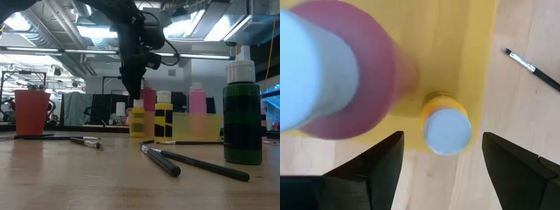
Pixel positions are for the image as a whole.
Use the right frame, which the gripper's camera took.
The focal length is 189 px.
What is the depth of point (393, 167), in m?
0.083
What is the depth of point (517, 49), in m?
0.194
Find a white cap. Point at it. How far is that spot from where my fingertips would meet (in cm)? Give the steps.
Where the fingertips would meet: pixel (442, 139), depth ≈ 11.0 cm
White cap: pixel (447, 129), depth ≈ 10.4 cm
Ahead = object depth - fingertip depth = 10.4 - 11.0 = -0.6 cm
Right of the fingertips ≈ 0.2 cm
Down from the fingertips ≈ -0.6 cm
Distance = √(ahead² + right² + down²) = √((-0.6)² + 0.2² + (-0.6)²) = 0.9 cm
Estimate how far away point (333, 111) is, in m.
0.056
